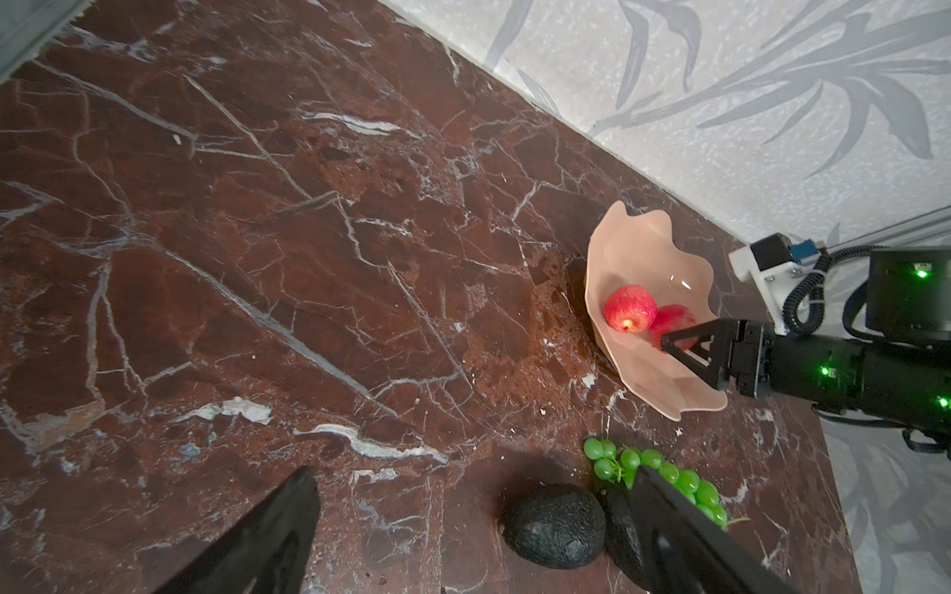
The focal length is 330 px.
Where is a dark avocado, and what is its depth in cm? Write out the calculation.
Position in the image: (553, 522)
Opposite edges: (499, 526), (605, 526)
Span in pixels = 605 - 499 = 106 px
True span ≈ 8.7 cm
Distance from the camera = focal length · true span / span in pixels = 330 · 8.7 / 106 = 27.1 cm
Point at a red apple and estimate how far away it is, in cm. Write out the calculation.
Position in the image: (632, 306)
Opposite edges: (604, 309), (657, 309)
Span in pixels = 657 - 604 = 53 px
True span ≈ 6.1 cm
Distance from the camera = focal length · true span / span in pixels = 330 · 6.1 / 53 = 38.0 cm
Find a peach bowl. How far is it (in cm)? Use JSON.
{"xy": [632, 252], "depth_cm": 45.8}
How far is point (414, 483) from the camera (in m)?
0.275
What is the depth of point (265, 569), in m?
0.076
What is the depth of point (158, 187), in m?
0.255
